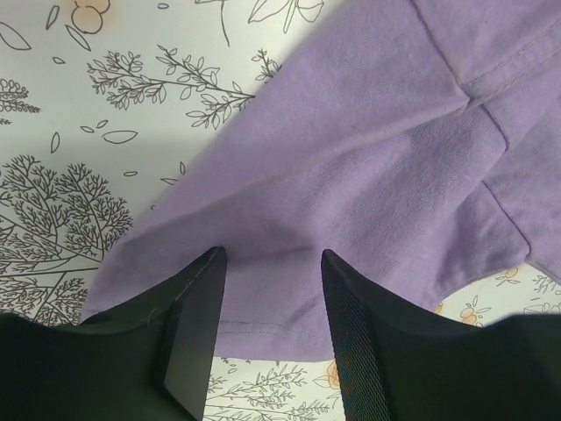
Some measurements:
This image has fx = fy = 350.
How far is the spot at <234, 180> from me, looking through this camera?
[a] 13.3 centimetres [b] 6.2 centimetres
[a] 13.3 centimetres
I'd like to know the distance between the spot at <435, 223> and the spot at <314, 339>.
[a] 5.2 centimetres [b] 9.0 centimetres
[b] 9.0 centimetres
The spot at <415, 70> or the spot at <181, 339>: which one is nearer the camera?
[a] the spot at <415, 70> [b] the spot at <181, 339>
[b] the spot at <181, 339>
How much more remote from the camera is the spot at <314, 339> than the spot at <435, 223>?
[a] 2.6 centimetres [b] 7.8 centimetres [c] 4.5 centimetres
[a] 2.6 centimetres
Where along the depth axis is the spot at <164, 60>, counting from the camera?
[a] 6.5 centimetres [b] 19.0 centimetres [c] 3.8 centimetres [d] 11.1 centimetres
[d] 11.1 centimetres
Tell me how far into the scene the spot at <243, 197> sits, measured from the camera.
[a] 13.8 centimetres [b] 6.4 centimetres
[a] 13.8 centimetres
